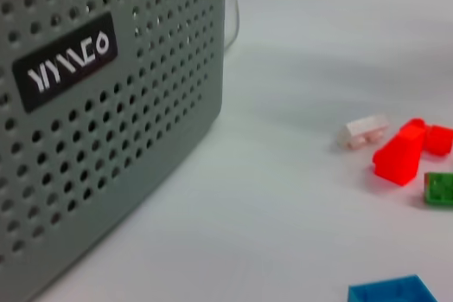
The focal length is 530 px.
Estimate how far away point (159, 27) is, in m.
0.27
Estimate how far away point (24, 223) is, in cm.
21.8
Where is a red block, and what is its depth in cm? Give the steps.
Location: (398, 160)
Edges: (389, 179), (413, 124)
Apparent size = √((413 - 389)² + (179 - 124)²) = 60 px
Physical size ≈ 3.5 cm
Distance from the camera = focal length × physical size / apparent size = 530 × 3.5 / 60 = 30.9 cm
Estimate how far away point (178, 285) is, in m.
0.25
